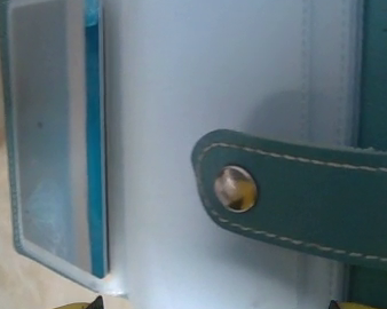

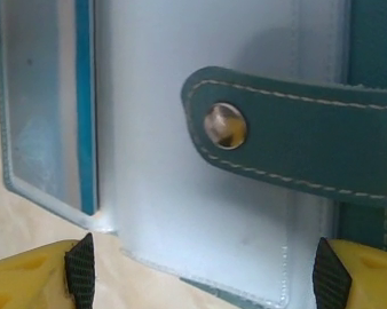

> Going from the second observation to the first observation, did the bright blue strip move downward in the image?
Yes
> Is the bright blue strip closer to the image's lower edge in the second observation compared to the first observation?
No
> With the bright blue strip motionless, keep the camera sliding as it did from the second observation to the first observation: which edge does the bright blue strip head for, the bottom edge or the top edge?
The bottom edge
